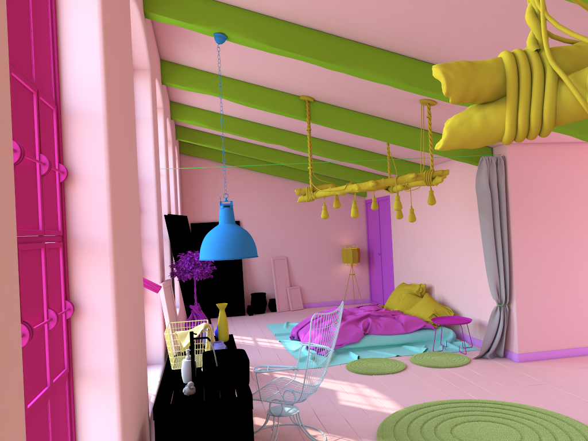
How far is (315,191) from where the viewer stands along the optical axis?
6.66m

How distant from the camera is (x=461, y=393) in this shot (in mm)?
5703

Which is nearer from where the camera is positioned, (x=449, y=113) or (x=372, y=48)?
(x=372, y=48)

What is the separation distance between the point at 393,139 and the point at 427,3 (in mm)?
3136

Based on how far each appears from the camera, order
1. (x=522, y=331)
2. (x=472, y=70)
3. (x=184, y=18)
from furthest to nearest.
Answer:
(x=522, y=331)
(x=184, y=18)
(x=472, y=70)

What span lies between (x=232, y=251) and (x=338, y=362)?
143 inches

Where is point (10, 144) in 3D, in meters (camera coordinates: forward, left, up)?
(1.08, 0.60, 0.17)

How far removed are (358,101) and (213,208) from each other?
6397mm

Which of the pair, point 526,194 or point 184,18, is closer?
point 184,18

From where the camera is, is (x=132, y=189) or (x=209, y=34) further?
(x=209, y=34)

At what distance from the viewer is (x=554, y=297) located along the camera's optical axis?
6.92 metres

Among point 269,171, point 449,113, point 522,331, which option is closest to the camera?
point 449,113

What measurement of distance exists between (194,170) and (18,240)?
10.5m

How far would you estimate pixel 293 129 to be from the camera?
8511 mm

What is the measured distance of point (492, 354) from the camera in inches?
280

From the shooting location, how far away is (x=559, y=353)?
690cm

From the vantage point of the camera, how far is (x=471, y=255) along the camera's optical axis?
25.8ft

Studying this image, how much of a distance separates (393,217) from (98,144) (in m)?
9.19

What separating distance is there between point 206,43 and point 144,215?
2053mm

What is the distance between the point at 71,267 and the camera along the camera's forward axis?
7.47 feet

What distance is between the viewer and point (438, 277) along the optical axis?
8982 millimetres

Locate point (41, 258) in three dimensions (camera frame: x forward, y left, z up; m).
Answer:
(1.94, 0.96, -0.12)

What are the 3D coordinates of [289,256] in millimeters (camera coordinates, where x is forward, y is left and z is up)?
(12383, 119, -744)
